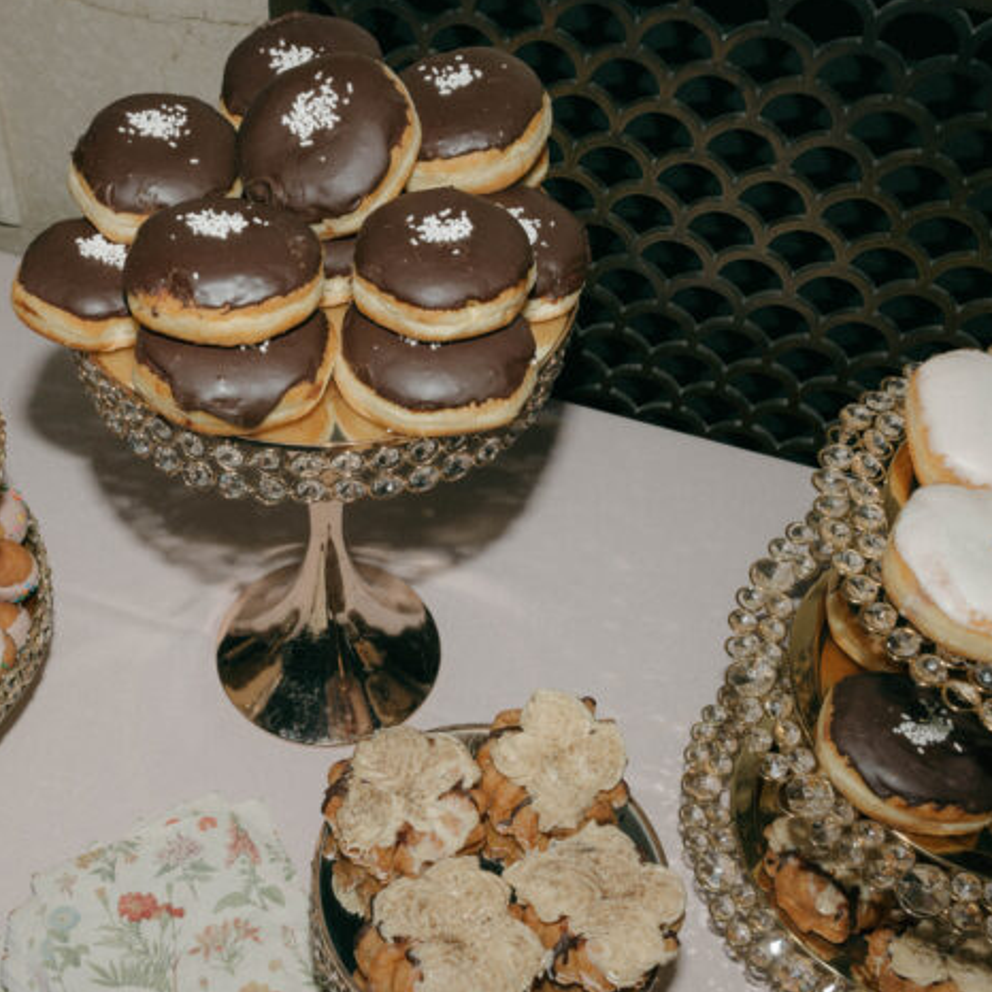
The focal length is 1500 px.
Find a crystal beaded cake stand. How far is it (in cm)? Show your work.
Pixel: (322, 601)
Opposite edges: (120, 356), (382, 726)
Apparent size = √((382 - 120)² + (726 - 356)²) = 453 px
Real size ≈ 24.7 cm
Depth = focal length × real size / apparent size = 1500 × 24.7 / 453 = 81.8 cm
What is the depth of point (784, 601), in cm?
64.9
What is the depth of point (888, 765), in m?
0.574
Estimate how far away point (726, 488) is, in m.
0.936
